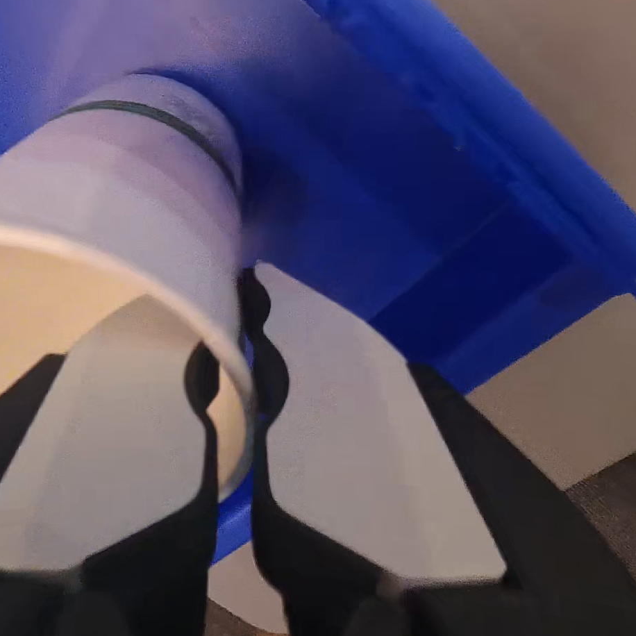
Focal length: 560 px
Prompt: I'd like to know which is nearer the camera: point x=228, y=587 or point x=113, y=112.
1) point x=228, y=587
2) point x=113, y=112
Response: 2) point x=113, y=112

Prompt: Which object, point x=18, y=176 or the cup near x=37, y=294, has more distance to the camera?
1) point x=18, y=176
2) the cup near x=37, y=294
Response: 2) the cup near x=37, y=294

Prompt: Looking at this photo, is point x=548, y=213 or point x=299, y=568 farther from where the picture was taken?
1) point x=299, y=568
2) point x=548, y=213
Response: 2) point x=548, y=213

